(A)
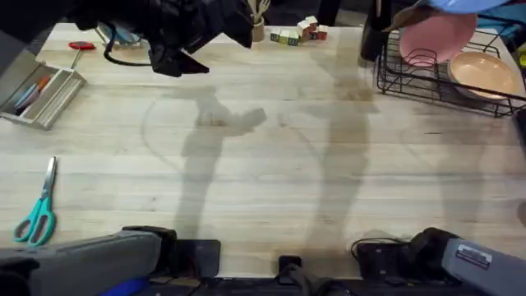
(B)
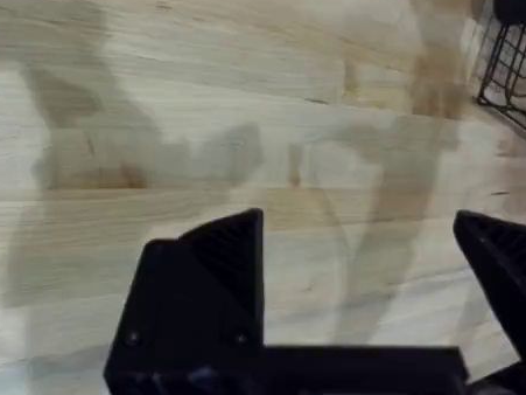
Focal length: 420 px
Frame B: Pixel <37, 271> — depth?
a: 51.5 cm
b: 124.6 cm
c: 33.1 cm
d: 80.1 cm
c
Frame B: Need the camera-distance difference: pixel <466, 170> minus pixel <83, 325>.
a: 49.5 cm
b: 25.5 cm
b
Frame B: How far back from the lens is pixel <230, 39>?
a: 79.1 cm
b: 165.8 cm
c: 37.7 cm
c
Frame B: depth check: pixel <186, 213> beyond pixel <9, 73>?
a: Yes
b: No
a
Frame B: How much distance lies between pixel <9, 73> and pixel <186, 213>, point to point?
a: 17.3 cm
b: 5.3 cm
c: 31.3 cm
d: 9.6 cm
a
